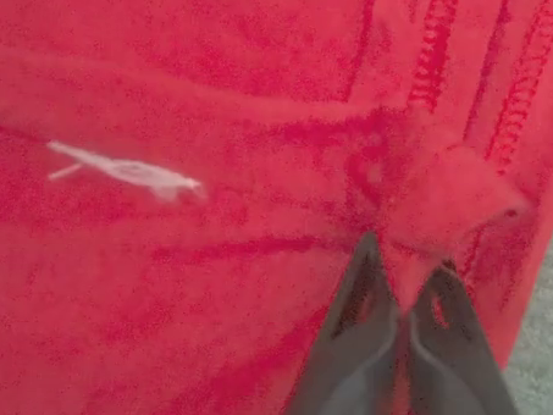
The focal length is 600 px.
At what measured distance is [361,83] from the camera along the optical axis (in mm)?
111

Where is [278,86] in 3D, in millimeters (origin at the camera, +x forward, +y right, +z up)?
(115, 1, 23)

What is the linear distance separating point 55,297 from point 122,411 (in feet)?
0.076

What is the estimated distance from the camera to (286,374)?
0.326ft

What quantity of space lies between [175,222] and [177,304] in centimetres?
1.4

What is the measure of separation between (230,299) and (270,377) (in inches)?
0.58

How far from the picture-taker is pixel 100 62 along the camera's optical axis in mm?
120

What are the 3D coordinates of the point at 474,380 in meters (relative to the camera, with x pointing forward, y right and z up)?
(0.070, 0.024, -0.021)

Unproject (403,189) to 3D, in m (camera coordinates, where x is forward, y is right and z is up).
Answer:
(0.095, 0.020, 0.003)

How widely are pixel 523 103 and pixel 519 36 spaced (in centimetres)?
1.4

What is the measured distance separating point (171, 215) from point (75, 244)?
0.058 ft

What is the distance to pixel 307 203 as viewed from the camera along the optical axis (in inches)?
4.12

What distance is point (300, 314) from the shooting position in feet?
0.334

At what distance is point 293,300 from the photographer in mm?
103

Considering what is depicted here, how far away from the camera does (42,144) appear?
0.386ft

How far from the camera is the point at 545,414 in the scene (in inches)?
3.75

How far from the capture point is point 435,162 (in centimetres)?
9.3
